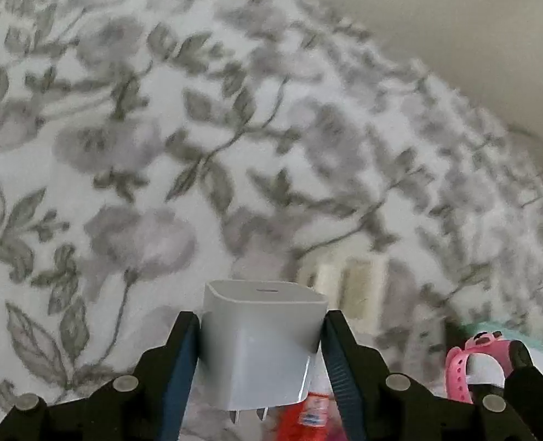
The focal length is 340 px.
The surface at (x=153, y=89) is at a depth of 23.0 cm.
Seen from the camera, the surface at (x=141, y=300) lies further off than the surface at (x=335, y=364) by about 7.9 cm.
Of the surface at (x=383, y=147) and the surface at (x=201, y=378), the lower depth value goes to the surface at (x=201, y=378).
